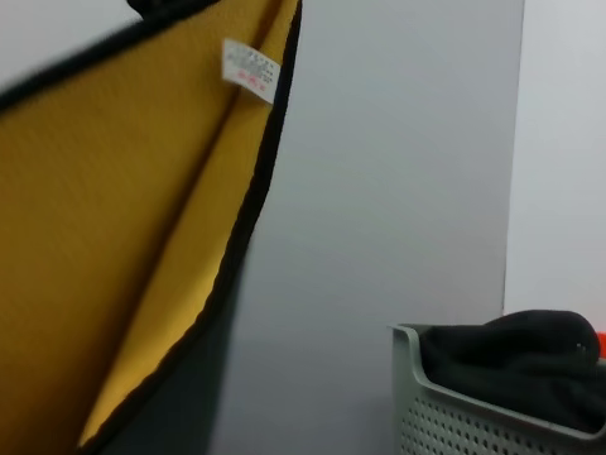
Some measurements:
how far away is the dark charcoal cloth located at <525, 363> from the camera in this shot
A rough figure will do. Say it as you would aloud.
Five hundred sixteen millimetres

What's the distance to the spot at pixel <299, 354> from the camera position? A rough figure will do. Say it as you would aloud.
Seven hundred seventy-four millimetres

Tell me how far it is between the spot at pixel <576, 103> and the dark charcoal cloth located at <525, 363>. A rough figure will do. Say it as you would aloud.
Three hundred fifty millimetres

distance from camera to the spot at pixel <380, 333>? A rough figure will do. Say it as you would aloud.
Eight hundred millimetres

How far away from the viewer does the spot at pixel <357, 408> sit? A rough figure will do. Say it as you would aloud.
Seven hundred ninety-one millimetres

